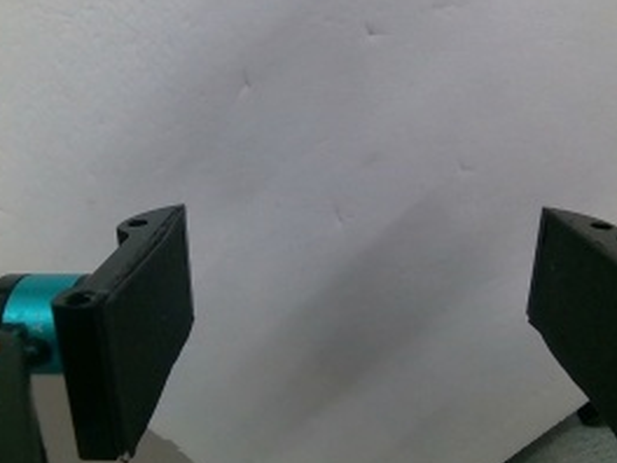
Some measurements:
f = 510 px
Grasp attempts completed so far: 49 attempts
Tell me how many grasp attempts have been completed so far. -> So far, 49 grasp attempts have been completed.
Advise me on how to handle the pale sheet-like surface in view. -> Touch it gently, since its surface already shows small dents.
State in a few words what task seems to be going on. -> Unclear; the open gripper holds nothing
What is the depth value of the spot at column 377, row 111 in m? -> 0.14 m.
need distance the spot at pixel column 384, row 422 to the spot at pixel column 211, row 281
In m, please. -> 0.07 m.
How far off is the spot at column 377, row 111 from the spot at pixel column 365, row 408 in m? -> 0.09 m.
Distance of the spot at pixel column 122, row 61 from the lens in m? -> 0.15 m.
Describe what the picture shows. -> Two black gripper fingers, with a teal part beside the left one, are held apart over a plain, pale surface with small dents and soft shadows.
